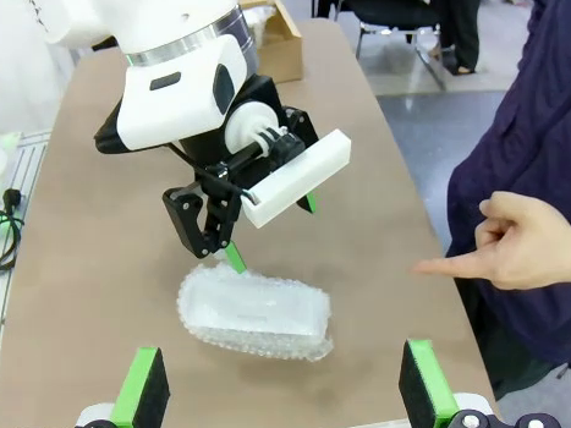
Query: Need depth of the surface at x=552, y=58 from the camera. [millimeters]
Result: about 422 mm
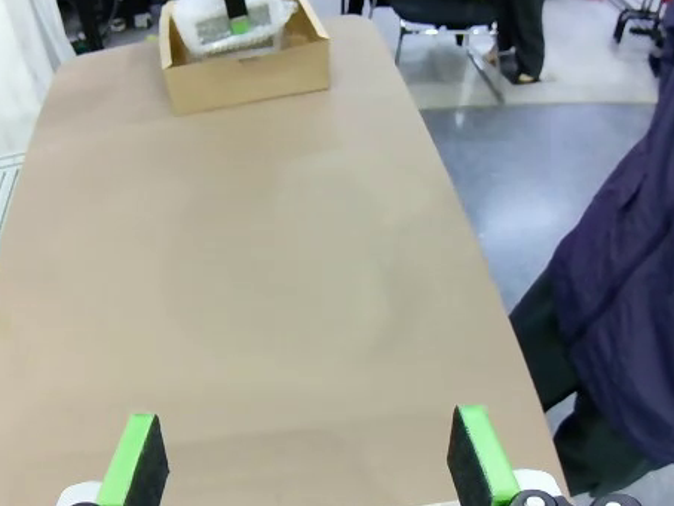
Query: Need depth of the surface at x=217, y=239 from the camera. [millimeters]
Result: about 618 mm
